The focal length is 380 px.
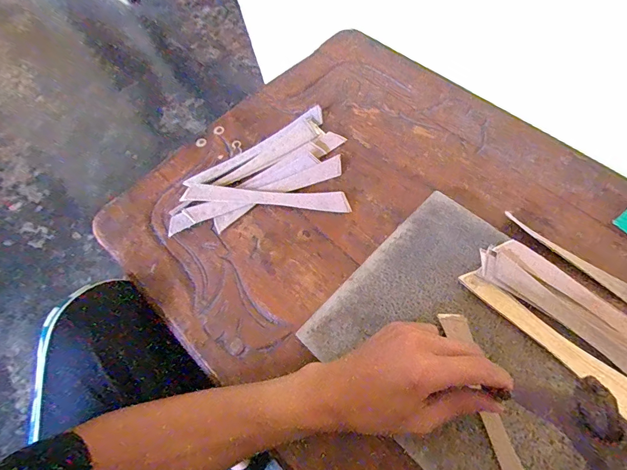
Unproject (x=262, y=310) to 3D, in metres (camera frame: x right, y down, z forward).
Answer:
(-0.050, 0.076, 0.387)

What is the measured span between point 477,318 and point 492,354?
0.034 m

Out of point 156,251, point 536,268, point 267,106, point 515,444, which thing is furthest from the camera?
point 267,106

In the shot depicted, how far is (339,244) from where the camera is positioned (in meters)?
0.404

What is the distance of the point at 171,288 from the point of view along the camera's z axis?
41.4 cm

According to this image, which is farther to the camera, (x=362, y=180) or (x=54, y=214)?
(x=54, y=214)

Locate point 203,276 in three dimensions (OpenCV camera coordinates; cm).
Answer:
(-11.7, 4.4, 41.3)

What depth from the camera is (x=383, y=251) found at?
37.7cm

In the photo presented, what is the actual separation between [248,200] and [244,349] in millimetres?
163

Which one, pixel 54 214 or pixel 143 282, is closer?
pixel 143 282

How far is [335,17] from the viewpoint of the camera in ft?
3.344

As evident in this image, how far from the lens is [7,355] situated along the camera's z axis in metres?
0.858

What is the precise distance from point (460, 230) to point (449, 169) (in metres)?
0.089

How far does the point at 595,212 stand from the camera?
0.383 m

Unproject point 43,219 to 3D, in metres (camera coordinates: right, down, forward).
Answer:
(-0.676, -0.038, 1.003)

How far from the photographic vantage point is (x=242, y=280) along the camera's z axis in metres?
0.403

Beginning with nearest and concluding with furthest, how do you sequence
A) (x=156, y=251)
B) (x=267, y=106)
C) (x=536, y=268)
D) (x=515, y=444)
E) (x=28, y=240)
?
(x=515, y=444), (x=536, y=268), (x=156, y=251), (x=267, y=106), (x=28, y=240)

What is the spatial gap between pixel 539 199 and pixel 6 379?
3.410 feet

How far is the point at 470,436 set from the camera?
0.296 metres

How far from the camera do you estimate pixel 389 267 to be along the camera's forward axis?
1.210 ft

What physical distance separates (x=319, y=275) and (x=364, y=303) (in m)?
0.059

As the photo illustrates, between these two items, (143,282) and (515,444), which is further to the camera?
(143,282)

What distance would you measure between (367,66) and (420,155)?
0.584 feet
